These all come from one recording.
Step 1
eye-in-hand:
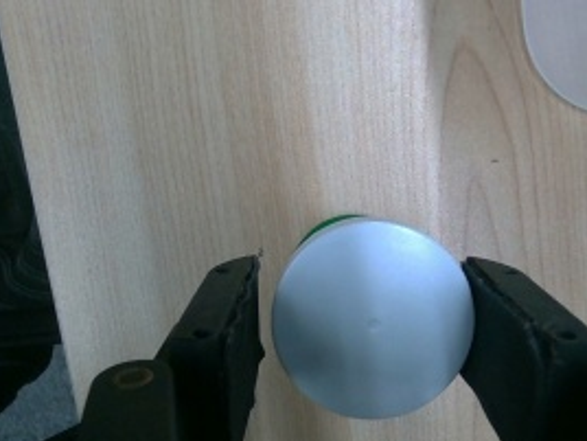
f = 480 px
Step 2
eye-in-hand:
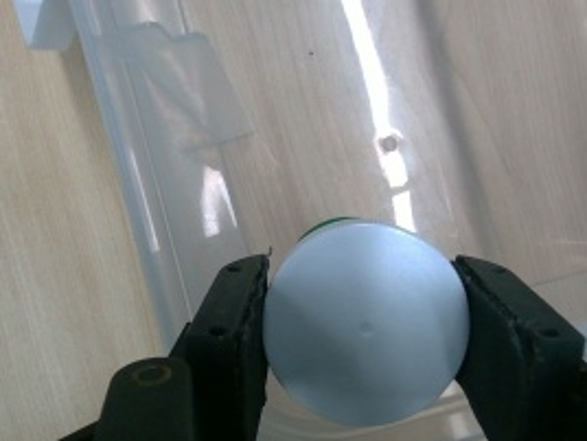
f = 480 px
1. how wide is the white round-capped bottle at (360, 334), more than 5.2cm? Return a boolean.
false
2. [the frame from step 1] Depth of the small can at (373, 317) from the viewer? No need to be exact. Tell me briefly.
The camera sees the small can at (373, 317) at a depth of 9cm.
